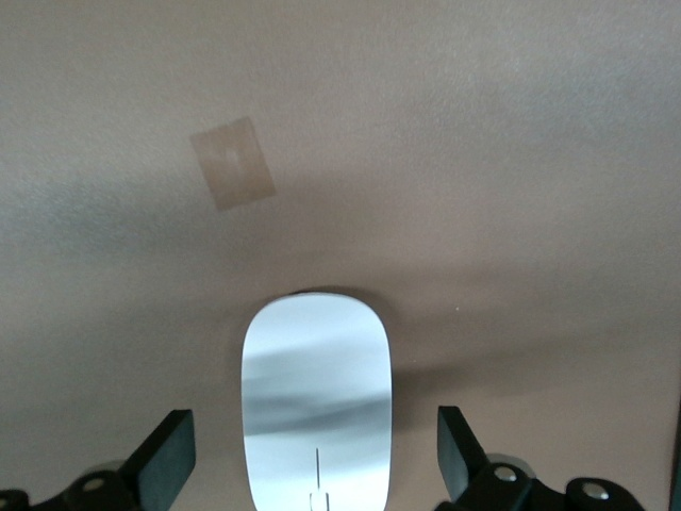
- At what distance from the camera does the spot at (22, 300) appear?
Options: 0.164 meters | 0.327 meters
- 0.164 meters
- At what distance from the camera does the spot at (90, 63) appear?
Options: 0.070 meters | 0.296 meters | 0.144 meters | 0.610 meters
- 0.144 meters
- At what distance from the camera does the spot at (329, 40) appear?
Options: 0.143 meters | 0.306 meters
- 0.143 meters
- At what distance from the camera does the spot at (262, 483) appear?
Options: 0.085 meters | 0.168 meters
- 0.168 meters
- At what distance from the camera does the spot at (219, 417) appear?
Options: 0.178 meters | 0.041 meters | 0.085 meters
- 0.178 meters
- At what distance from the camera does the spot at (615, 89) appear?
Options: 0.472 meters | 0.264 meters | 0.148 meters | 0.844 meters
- 0.148 meters
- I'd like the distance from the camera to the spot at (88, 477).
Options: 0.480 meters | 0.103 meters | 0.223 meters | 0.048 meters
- 0.103 meters
